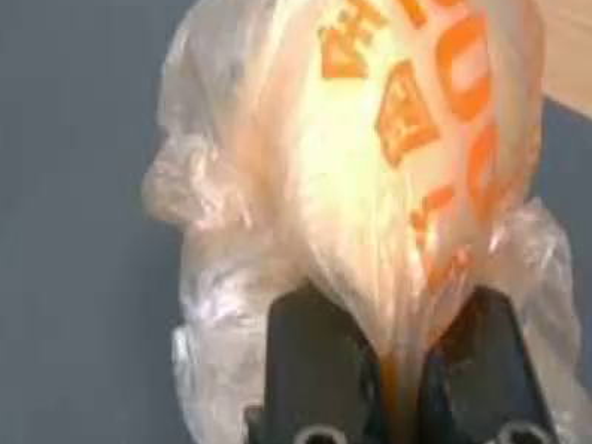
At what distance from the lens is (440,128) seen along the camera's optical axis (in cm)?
11.7

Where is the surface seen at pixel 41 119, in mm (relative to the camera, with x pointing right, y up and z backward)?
(-93, 28, -268)

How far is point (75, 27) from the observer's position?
30.0 cm

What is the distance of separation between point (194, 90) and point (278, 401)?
6.1cm

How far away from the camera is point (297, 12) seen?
0.421ft

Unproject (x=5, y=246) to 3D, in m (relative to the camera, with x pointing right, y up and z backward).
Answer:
(-0.093, -0.006, -0.235)

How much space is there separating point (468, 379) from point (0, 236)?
0.593 feet

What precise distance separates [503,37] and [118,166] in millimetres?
162

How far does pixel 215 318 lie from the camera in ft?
0.426

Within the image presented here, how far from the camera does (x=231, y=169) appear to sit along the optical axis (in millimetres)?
136

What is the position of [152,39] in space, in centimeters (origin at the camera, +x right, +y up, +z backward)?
(-5.7, 5.5, -29.6)

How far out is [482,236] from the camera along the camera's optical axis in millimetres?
120

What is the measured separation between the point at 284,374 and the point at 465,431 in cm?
2.7

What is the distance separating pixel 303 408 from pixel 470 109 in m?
0.048

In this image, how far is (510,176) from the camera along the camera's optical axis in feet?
0.411

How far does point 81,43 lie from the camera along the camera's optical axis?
29.4 cm

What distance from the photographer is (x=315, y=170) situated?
4.61 inches
